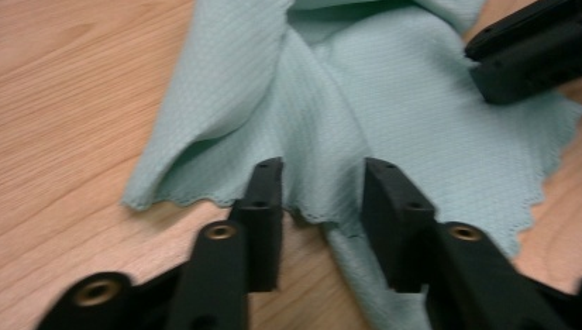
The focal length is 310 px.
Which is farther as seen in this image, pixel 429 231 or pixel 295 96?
pixel 295 96

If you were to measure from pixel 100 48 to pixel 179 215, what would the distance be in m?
0.108

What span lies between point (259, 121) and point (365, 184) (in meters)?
0.045

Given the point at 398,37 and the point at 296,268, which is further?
the point at 398,37

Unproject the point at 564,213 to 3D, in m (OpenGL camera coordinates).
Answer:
(0.103, -0.018, -0.114)

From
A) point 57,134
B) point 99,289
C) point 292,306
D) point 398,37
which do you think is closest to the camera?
point 99,289

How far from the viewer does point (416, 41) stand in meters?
0.153

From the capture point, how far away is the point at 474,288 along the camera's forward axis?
0.051 metres

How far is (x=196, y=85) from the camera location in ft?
0.358

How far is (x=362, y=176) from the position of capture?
99mm

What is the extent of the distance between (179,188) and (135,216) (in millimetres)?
18

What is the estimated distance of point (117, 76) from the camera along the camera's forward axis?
0.147m

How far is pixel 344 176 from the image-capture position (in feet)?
0.314

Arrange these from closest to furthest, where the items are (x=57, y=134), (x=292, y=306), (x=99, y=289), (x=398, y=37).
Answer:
1. (x=99, y=289)
2. (x=292, y=306)
3. (x=57, y=134)
4. (x=398, y=37)

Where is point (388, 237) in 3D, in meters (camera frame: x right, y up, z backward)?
(0.024, -0.018, -0.074)

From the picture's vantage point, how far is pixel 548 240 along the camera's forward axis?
10.8cm

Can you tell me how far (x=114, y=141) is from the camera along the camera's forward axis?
12.7cm

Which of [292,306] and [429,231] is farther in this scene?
[292,306]

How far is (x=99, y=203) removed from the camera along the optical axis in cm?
11.2

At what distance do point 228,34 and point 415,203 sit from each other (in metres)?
0.089

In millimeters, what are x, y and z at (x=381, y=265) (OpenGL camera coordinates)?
(23, -26, -78)

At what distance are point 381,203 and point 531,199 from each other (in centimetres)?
7.9
